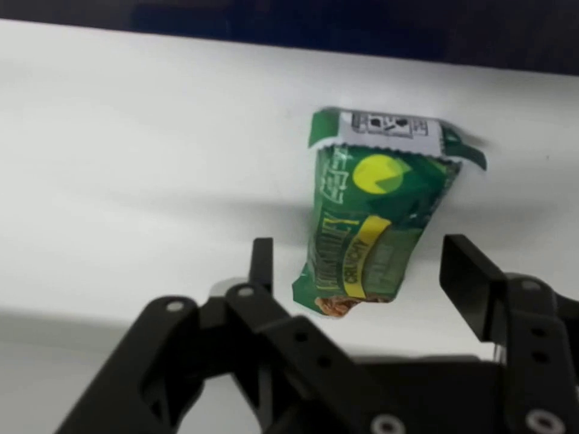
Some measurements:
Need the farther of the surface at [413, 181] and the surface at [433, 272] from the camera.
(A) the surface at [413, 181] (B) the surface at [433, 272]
(B)
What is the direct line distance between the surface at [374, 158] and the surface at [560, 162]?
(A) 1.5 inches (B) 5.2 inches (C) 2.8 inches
(C)
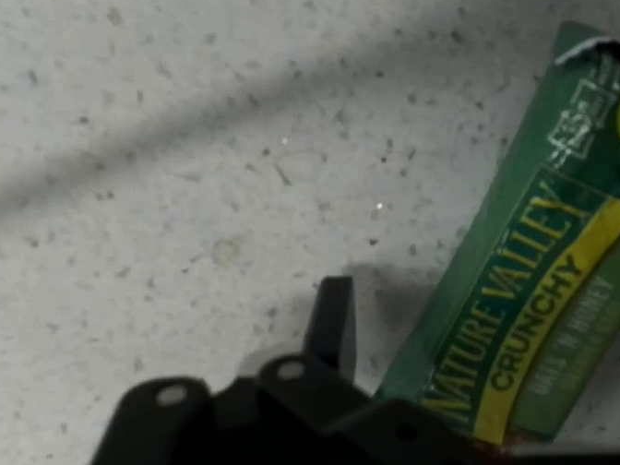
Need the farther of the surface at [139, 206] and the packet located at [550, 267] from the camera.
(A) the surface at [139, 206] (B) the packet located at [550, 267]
(A)
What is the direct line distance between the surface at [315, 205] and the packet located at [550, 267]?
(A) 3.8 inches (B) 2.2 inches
(B)
